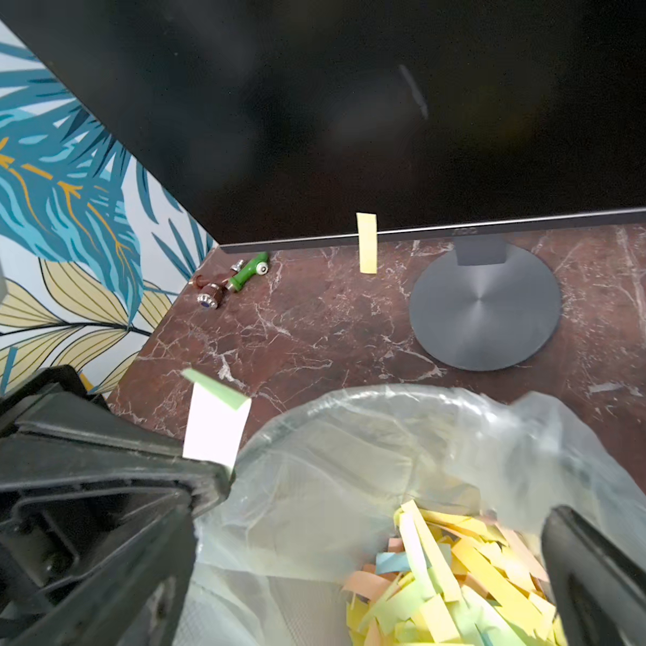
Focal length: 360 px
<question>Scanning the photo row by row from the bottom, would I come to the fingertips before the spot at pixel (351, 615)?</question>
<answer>No.</answer>
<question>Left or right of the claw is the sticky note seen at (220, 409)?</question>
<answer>In this image, the sticky note seen at (220, 409) sits on the gripper's left.</answer>
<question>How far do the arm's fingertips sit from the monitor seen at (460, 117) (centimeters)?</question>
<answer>Distance from the claw tips to the monitor seen at (460, 117) is estimated at 25.6 cm.</answer>
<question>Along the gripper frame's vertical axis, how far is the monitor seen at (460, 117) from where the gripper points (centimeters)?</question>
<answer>The gripper's vertical error to the monitor seen at (460, 117), expressed in its own frame, is 9.1 cm up.</answer>
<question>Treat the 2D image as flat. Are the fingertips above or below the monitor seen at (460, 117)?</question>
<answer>The fingertips appear below the monitor seen at (460, 117) in the 2D image.</answer>
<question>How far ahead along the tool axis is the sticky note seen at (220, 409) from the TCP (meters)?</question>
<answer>The fingertips would come level with the sticky note seen at (220, 409) after a forward move of 0.038 m.</answer>
